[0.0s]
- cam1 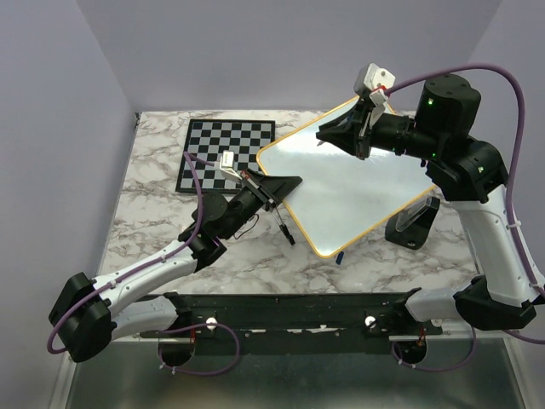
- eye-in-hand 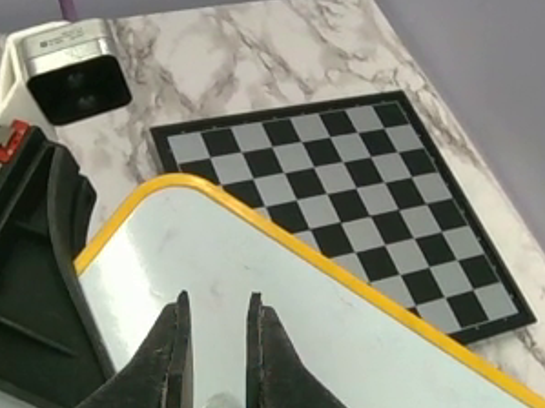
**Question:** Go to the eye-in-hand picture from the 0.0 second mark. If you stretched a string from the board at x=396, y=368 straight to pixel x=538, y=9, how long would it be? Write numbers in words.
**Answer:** five hundred ninety-one millimetres

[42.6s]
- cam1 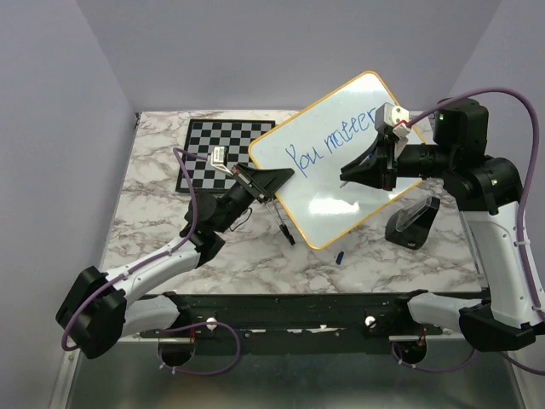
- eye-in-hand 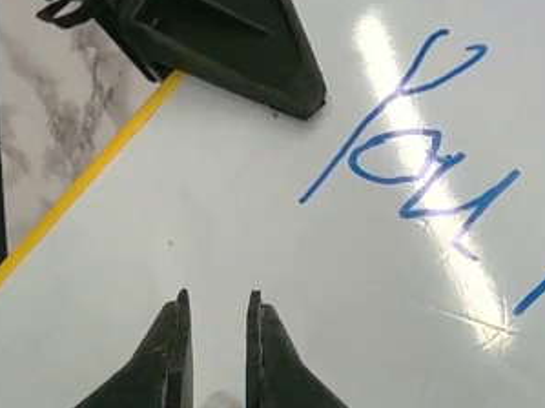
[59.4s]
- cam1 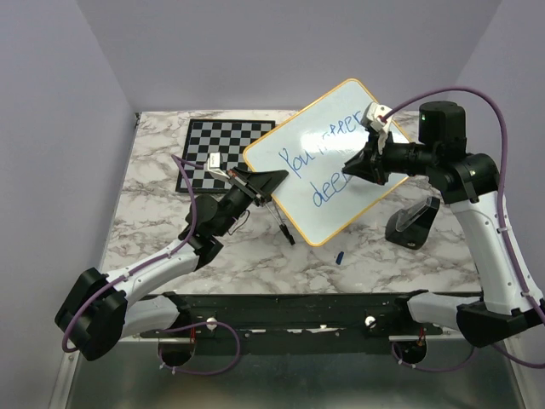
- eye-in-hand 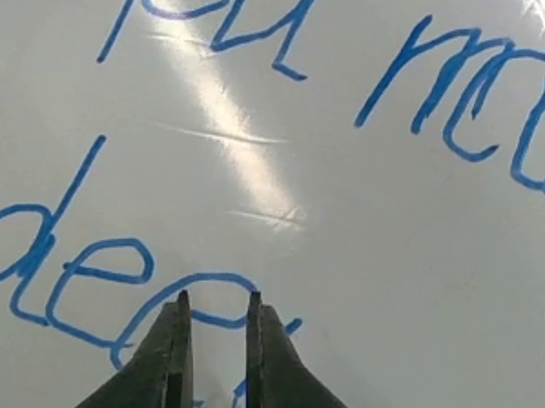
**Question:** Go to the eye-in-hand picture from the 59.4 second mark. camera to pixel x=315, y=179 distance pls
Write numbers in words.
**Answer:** one hundred ninety-seven millimetres

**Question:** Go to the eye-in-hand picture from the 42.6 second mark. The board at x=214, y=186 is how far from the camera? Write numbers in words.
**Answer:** two hundred fifty-eight millimetres

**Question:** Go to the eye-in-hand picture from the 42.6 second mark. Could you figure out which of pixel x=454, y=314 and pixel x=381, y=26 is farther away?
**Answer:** pixel x=381, y=26

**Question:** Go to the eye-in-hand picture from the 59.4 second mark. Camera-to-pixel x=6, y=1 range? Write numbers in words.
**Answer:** two hundred nineteen millimetres

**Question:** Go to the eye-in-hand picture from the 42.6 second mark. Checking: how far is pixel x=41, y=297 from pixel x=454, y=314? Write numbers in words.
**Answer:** one hundred forty-eight millimetres

